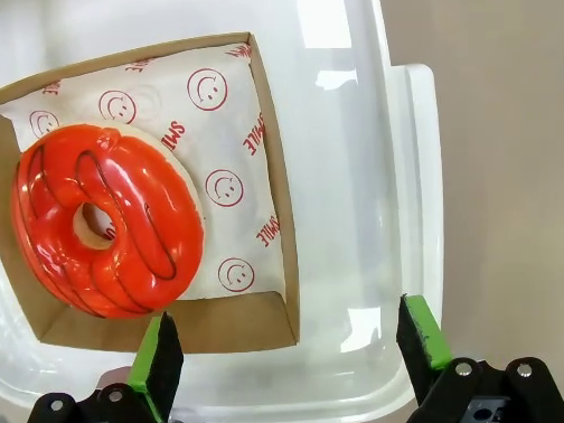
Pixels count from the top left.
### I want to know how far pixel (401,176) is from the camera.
6.2 in

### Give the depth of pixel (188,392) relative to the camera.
8.3 in

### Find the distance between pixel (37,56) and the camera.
6.3 in

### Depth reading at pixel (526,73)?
6.4 in

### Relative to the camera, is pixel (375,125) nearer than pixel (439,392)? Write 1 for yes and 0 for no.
0

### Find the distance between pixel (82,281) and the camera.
6.2 in

